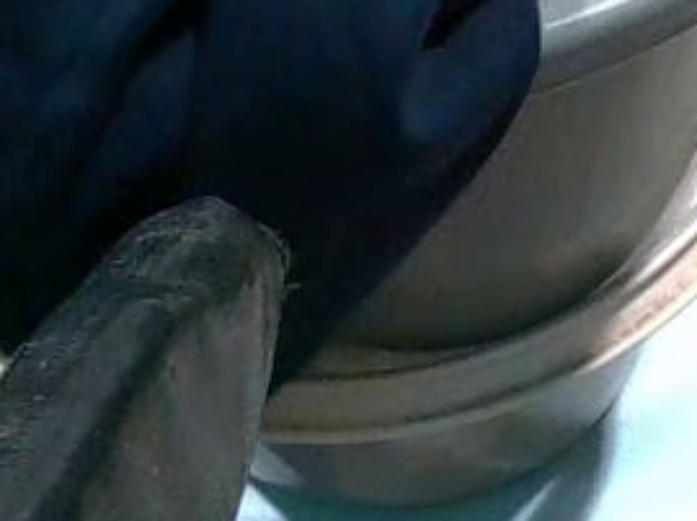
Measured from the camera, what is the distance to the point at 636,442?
488 mm

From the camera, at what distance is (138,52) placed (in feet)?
0.53

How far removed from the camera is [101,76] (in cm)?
15.7

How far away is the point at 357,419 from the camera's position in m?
0.31

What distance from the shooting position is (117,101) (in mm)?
161

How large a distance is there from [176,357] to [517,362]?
253 mm

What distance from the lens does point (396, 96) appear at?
0.17 metres

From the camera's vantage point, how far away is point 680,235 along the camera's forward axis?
0.33 metres

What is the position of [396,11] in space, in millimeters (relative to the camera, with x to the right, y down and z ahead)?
(8, -40, 166)

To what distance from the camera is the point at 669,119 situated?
0.26 meters

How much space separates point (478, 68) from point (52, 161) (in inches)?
2.76

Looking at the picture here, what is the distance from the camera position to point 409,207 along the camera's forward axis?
18.7 cm

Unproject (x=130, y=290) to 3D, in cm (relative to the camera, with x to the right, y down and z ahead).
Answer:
(-1.6, 0.2, 8.2)

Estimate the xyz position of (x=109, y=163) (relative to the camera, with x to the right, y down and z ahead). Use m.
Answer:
(-0.035, -0.014, 0.164)

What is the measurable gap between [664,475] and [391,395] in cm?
22.5

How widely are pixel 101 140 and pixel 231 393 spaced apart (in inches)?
3.28
